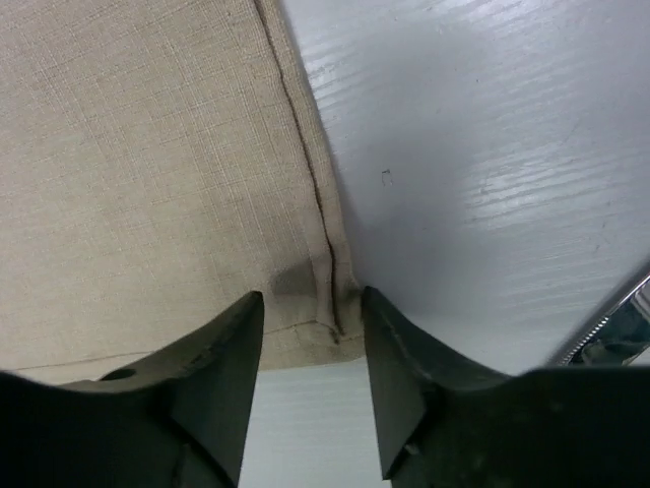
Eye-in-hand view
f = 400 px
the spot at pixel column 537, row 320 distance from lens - 14 centimetres
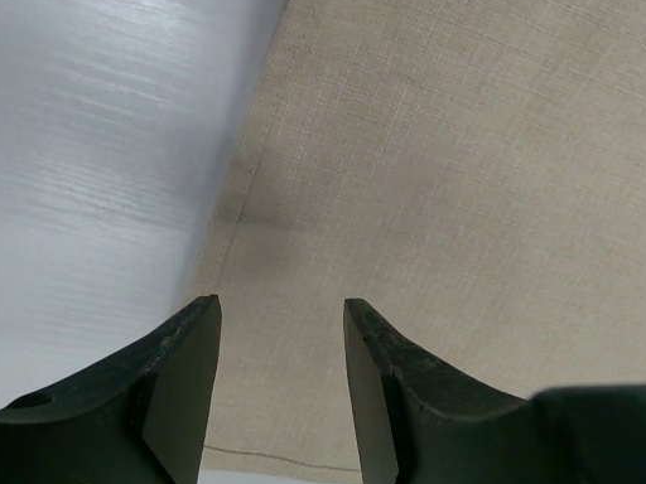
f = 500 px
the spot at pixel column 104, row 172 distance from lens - 16 centimetres
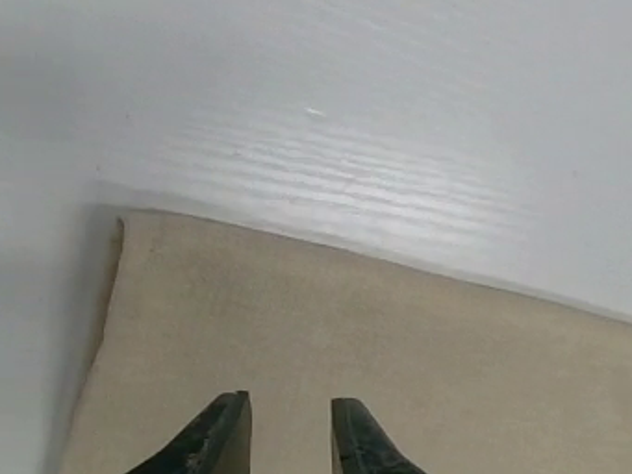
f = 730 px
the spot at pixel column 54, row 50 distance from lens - 21 centimetres
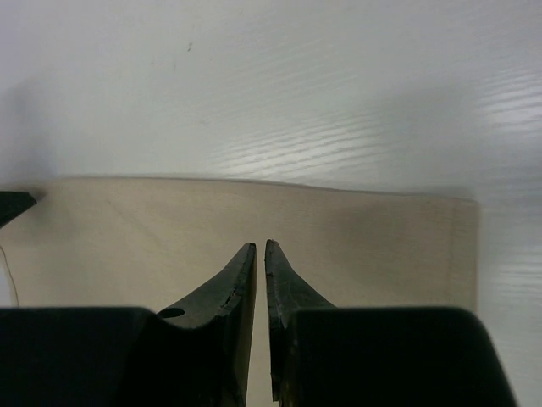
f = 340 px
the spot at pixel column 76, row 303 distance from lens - 36 centimetres
